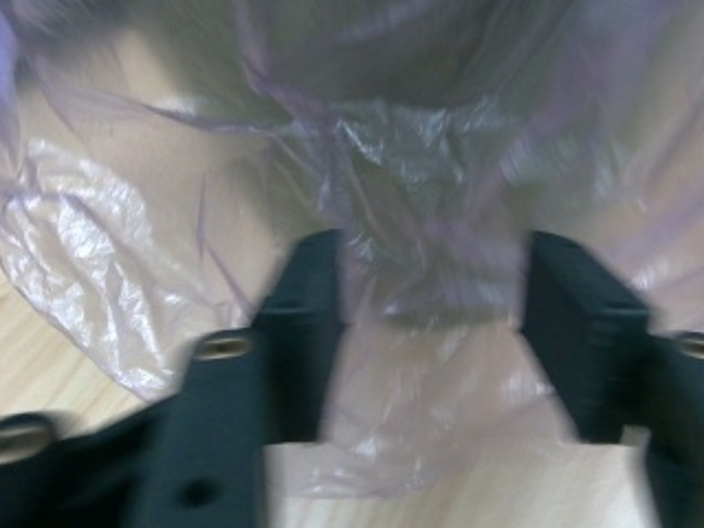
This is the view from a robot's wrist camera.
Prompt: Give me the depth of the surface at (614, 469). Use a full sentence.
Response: The distance between the lens and the surface at (614, 469) is 15.1 centimetres.

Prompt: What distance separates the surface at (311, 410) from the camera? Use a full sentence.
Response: The surface at (311, 410) has a depth from the camera of 8.5 centimetres.

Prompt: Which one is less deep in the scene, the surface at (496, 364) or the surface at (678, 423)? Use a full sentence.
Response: The surface at (496, 364) and the surface at (678, 423) differ in depth, and the closer of them is the surface at (678, 423).

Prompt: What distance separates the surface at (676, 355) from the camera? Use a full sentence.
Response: The surface at (676, 355) is at a depth of 6.6 centimetres.

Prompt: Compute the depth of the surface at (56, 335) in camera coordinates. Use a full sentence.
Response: The distance between the lens and the surface at (56, 335) is 23.6 centimetres.

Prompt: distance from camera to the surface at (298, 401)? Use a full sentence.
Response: The photo places the surface at (298, 401) at a depth of 8.4 centimetres.

